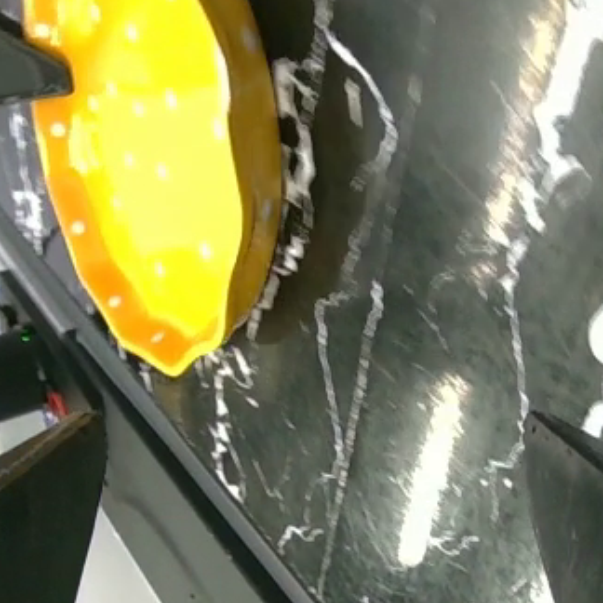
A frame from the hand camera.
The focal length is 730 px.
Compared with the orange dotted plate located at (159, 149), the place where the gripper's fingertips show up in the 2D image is lower.
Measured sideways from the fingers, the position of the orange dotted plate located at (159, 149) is 6.3 cm to the left.
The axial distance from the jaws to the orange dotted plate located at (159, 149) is 17.1 cm.
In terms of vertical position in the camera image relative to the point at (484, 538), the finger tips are further up.
